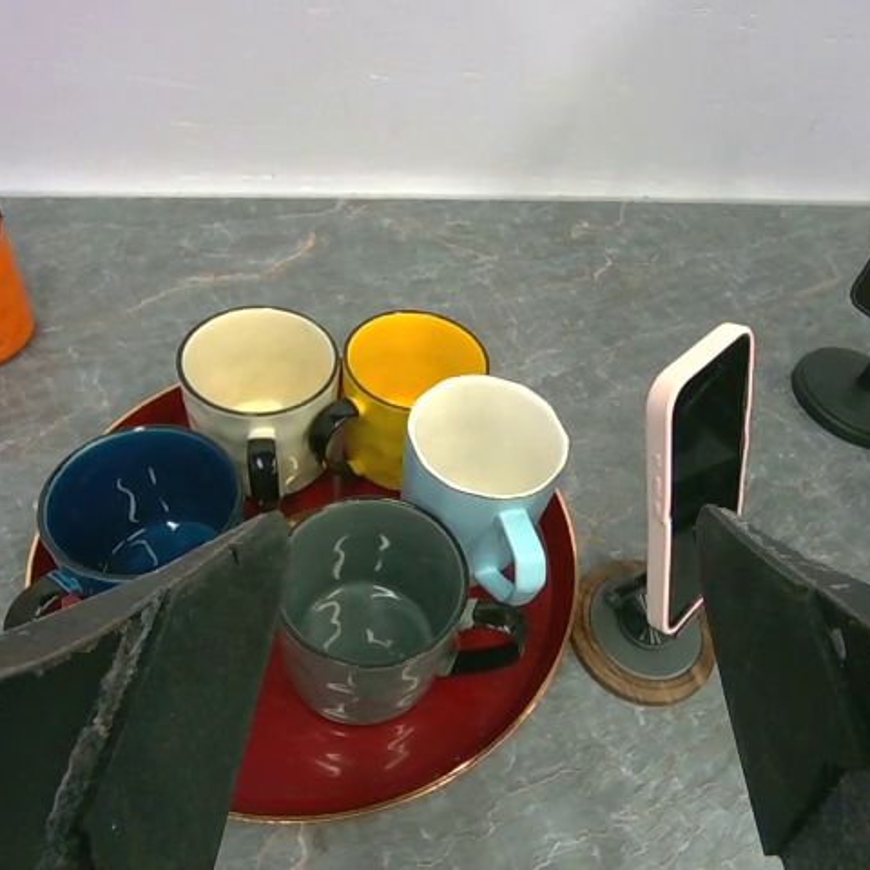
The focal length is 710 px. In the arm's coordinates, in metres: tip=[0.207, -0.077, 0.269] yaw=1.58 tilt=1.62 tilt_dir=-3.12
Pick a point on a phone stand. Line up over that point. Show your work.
Phone stand: pixel (653, 669)
Going straight down, the gripper lands at: (397, 835)
Gap right in the picture ≈ 0.138 m
Gap up in the picture ≈ 0.089 m
Picture right, in the arm's axes = (cos(yaw), sin(yaw)) = (cos(1.58), sin(1.58)) = (-0.009, 1.000)
Picture up, in the arm's axes = (-sin(yaw), cos(yaw)) = (-1.000, -0.009)
Move = gap right * picture right + gap up * picture up = 0.138 * (-0.009, 1.000) + 0.089 * (-1.000, -0.009) = (-0.090, 0.137) m
New position = tip + move = (0.207, -0.077) + (-0.090, 0.137) = (0.117, 0.060) m
Length of the move = sqrt((-0.090)^2 + 0.137^2) = 0.164 m
Already lined up (within 0.02 m)? 0.164 >= 0.02, so no
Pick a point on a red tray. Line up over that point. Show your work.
Red tray: pixel (310, 769)
Going straight down, the gripper lands at: (397, 835)
Gap right in the picture ≈ -0.046 m
Gap up in the picture ≈ 0.025 m
Picture right, in the arm's axes = (cos(yaw), sin(yaw)) = (cos(1.58), sin(1.58)) = (-0.009, 1.000)
Picture up, in the arm's axes = (-sin(yaw), cos(yaw)) = (-1.000, -0.009)
Move = gap right * picture right + gap up * picture up = -0.046 * (-0.009, 1.000) + 0.025 * (-1.000, -0.009) = (-0.025, -0.046) m
New position = tip + move = (0.207, -0.077) + (-0.025, -0.046) = (0.182, -0.123) m
Length of the move = sqrt((-0.025)^2 + (-0.046)^2) = 0.052 m
Already lined up (within 0.02 m)? 0.052 >= 0.02, so no
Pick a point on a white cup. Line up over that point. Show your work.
White cup: pixel (258, 370)
Going straight down, the gripper lands at: (397, 835)
Gap right in the picture ≈ -0.115 m
Gap up in the picture ≈ 0.245 m
Picture right, in the arm's axes = (cos(yaw), sin(yaw)) = (cos(1.58), sin(1.58)) = (-0.009, 1.000)
Picture up, in the arm's axes = (-sin(yaw), cos(yaw)) = (-1.000, -0.009)
Move = gap right * picture right + gap up * picture up = -0.115 * (-0.009, 1.000) + 0.245 * (-1.000, -0.009) = (-0.244, -0.117) m
New position = tip + move = (0.207, -0.077) + (-0.244, -0.117) = (-0.037, -0.194) m
Length of the move = sqrt((-0.244)^2 + (-0.117)^2) = 0.271 m
Already lined up (within 0.02 m)? 0.271 >= 0.02, so no
